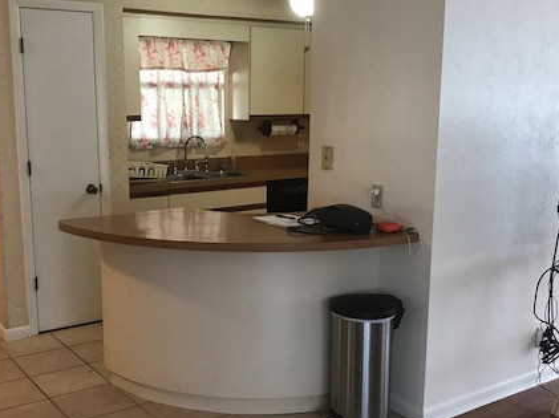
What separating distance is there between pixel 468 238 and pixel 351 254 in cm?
56

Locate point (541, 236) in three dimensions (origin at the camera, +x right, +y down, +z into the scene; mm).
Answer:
(1386, 150, 3638)

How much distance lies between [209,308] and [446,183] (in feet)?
4.14

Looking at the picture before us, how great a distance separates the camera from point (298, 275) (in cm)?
324

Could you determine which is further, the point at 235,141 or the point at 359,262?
the point at 235,141

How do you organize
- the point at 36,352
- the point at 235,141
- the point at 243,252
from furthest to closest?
the point at 235,141
the point at 36,352
the point at 243,252

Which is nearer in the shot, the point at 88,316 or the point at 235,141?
the point at 88,316

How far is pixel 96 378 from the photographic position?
12.2 ft

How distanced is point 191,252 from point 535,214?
5.95 feet

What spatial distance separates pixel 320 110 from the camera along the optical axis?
362cm

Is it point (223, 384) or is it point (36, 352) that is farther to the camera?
point (36, 352)

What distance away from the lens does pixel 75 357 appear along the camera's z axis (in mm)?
4006

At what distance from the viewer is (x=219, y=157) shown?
606cm

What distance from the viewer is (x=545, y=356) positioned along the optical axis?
373 cm

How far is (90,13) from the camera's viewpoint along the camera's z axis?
14.2 feet

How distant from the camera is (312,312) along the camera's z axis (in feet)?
10.8

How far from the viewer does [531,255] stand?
3602 mm

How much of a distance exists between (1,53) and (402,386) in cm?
304

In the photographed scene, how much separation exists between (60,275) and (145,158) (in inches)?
59.8

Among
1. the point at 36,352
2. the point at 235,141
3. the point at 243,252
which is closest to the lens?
the point at 243,252

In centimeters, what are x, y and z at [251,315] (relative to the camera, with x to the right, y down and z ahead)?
(-14, 51, 322)

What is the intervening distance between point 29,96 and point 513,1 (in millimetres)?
2818

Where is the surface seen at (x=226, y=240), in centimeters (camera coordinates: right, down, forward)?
(-24, 14, 299)
